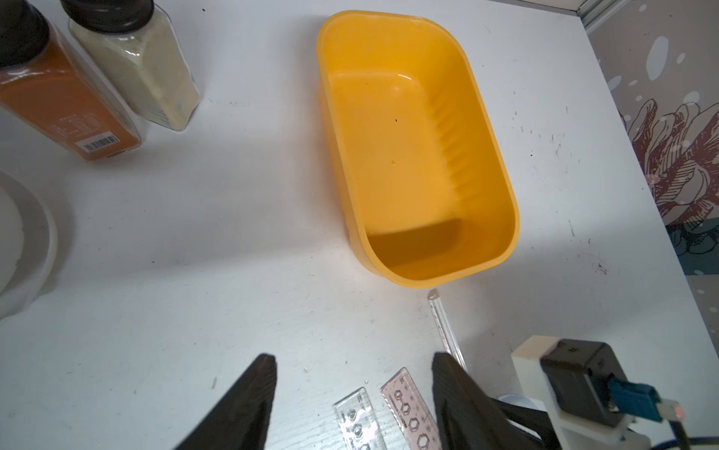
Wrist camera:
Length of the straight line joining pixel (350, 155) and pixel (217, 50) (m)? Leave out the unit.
0.170

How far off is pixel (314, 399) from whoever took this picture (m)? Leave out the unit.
0.214

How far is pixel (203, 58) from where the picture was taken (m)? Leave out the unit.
0.253

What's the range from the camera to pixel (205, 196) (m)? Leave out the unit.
0.225

